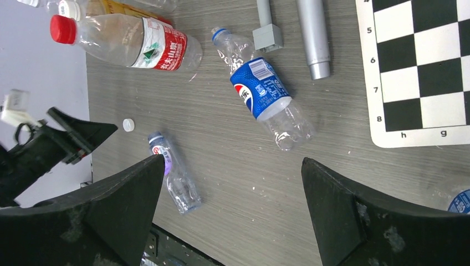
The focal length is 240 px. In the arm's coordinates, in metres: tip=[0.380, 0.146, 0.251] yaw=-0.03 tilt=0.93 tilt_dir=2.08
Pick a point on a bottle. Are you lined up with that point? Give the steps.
Bottle: pixel (260, 88)
Spot straight below the gripper: (326, 129)
Offset right in the picture: about -0.079 m
Offset up in the picture: about 0.057 m
Picture right, in the arm's axes = (cos(yaw), sin(yaw)) = (cos(-0.03), sin(-0.03)) = (1.000, -0.030)
Picture up, in the arm's axes = (-sin(yaw), cos(yaw)) = (0.030, 1.000)
Move = offset right * picture right + offset up * picture up = -0.079 * (1.000, -0.030) + 0.057 * (0.030, 1.000) = (-0.077, 0.059) m
Goal = tip + move = (0.380, 0.146) + (-0.077, 0.059) = (0.303, 0.205) m
Distance to move = sqrt((-0.077)^2 + 0.059^2) = 0.097 m
Lined up (within 0.02 m)? 0.097 >= 0.02, so no
